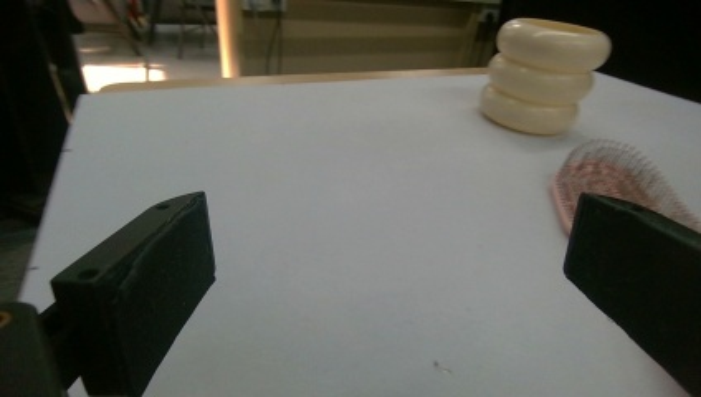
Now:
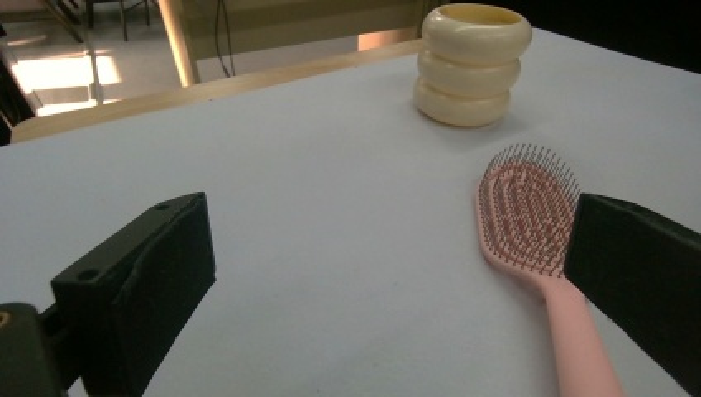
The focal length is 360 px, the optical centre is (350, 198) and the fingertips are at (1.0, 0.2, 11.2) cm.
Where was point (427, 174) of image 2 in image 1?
[499, 165]
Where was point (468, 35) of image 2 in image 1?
[547, 40]
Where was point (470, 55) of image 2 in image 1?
[546, 59]
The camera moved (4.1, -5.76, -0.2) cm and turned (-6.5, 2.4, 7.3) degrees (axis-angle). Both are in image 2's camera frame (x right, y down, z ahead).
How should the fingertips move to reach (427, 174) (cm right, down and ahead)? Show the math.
Same point in image 1: (499, 165)
Lens distortion: small
Corrected for the turn = (499, 165) rotated by (6.5, -2.4, -7.3) degrees = (476, 106)
Disparity in y = 106 - 174 = -68 px
Pixels from centre = 106 - 198 = -92 px
Depth = (focal length · move down - pixels from centre · move ahead) / disparity = (360 · (-5.76) - (-92) · (-0.2)) / (-68) = (-2073.6 - 18.4) / (-68) = -2092 / (-68) = 30.8 cm
Right of the camera = (x - centre x) · depth / focal length = (427 - 350) · 30.8 / 360 = 6.6 cm
Down from the camera = (y - centre y) · depth / focal length = (174 - 198) · 30.8 / 360 = -2.1 cm
From the fingertips = (right, down, depth) - fingertips = (6.6, -2.1, 30.8) - (1.0, 0.2, 11.2) = (5.6, -2.3, 19.6) cm
Between the fingers? no
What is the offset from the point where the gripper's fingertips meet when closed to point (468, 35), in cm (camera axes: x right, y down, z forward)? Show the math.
Same point in image 1: (547, 40)
Lens distortion: small
Corrected for the turn = (547, 40) rotated by (6.5, -2.4, -7.3) degrees = (514, -32)
Disparity in y = -32 - 35 = -67 px
Pixels from centre = -32 - 198 = -230 px
Depth = (focal length · move down - pixels from centre · move ahead) / disparity = (360 · (-5.76) - (-230) · (-0.2)) / (-67) = (-2073.6 - 46) / (-67) = -2119.6 / (-67) = 31.6 cm
Right of the camera ≈ 10.4 cm
Down from the camera ≈ -14.5 cm
From the fingertips = (right, down, depth) - fingertips = (10.4, -14.5, 31.6) - (1.0, 0.2, 11.2) = (9.4, -14.7, 20.4) cm
Between the fingers? no
